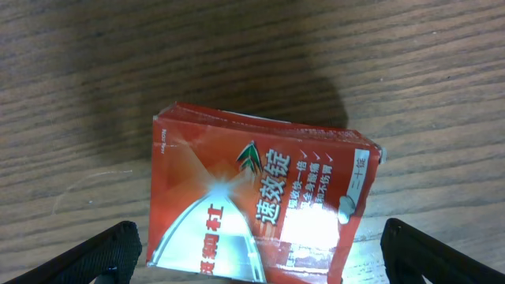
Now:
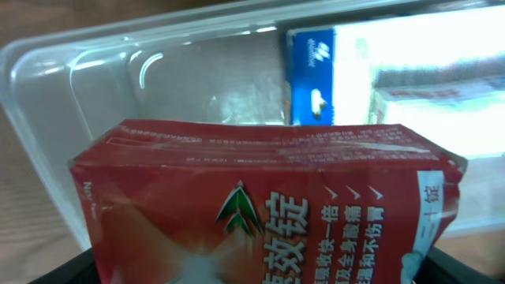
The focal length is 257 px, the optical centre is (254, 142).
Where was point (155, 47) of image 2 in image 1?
out of view
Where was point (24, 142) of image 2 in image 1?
out of view
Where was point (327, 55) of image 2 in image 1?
out of view
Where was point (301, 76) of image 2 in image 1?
out of view
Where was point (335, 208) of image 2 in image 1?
moved
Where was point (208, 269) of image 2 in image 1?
moved
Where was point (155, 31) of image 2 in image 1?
out of view
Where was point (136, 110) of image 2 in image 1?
out of view
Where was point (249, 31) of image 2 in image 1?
out of view
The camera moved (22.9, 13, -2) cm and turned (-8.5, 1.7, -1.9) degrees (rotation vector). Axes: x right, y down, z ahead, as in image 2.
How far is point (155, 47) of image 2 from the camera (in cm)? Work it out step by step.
In image 1: out of view, so can't triangulate
Estimated depth ~ 18.9 cm
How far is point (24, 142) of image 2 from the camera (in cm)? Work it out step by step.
In image 1: out of view, so can't triangulate
Estimated depth ~ 21.3 cm
